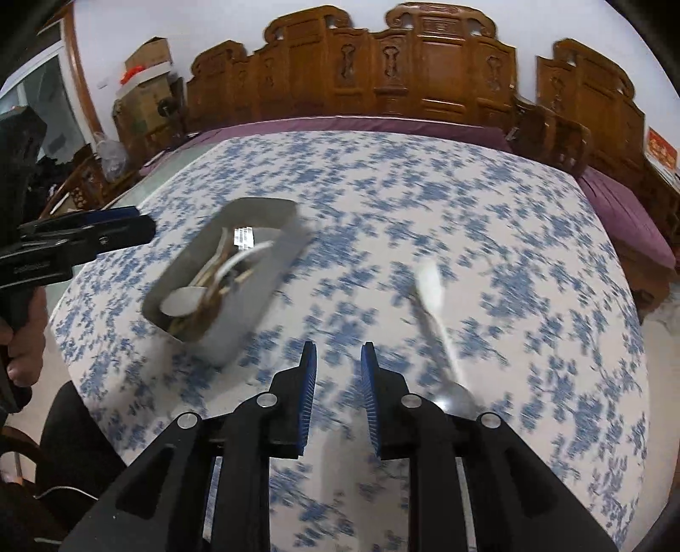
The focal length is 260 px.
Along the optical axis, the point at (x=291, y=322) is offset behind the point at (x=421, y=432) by 19.8 centimetres.
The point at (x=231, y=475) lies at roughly 5.0 centimetres from the camera.
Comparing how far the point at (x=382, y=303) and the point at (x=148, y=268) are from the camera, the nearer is the point at (x=382, y=303).
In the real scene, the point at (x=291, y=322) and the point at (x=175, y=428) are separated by 20.1 centimetres, point to point.
